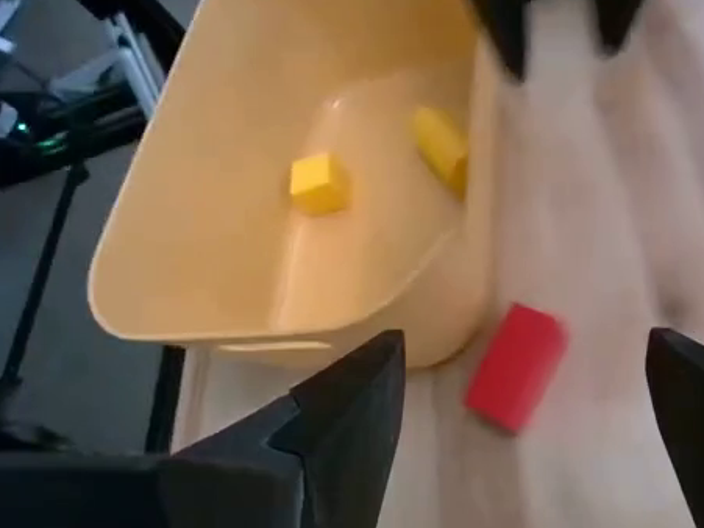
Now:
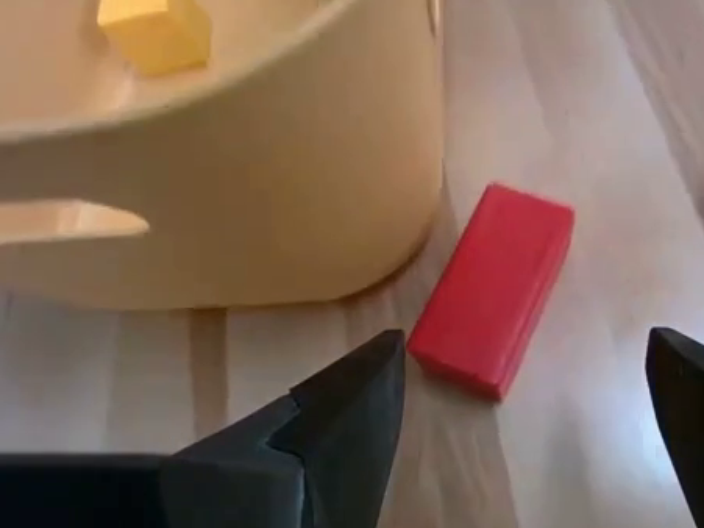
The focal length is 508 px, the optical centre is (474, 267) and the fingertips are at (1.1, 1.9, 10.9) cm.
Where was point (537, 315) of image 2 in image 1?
[544, 383]
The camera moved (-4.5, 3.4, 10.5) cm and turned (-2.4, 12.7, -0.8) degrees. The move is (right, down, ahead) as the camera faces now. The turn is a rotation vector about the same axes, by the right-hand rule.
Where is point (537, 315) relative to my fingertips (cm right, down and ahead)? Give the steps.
Match in image 1: (544, 383)
Lens distortion: small
Without the rotation = (544, 383) rotated by (2.4, -12.7, 0.8) degrees = (429, 360)
Shift in x = 429 - 537 = -108 px
Pixels from centre = 429 - 474 = -45 px
Depth = (focal length × move right - pixels from centre × move ahead) / shift = (508 × (-4.5) - (-45) × 10.5) / (-108) = (-2286 - (-472.5)) / (-108) = -1813.5 / (-108) = 16.8 cm
Right of the camera = (x - centre x) × depth / focal length = (537 - 474) × 16.8 / 508 = 2.1 cm
Down from the camera = (y - centre y) × depth / focal length = (315 - 267) × 16.8 / 508 = 1.6 cm
Offset = (right, down, depth) - fingertips = (2.1, 1.6, 16.8) - (1.1, 1.9, 10.9) = (1.0, -0.3, 5.9) cm
Between the fingers? no
